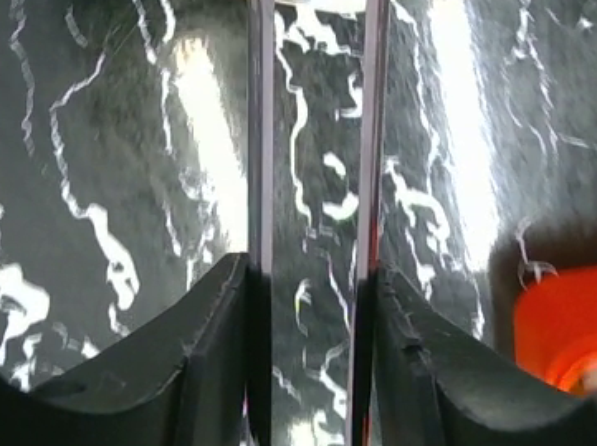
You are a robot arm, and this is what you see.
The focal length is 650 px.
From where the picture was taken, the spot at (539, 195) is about 0.278 meters away.
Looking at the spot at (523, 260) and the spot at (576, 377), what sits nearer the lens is the spot at (576, 377).
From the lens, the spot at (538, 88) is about 0.258 meters away.
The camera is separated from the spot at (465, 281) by 0.298 meters.
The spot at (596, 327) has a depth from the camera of 0.255 meters.
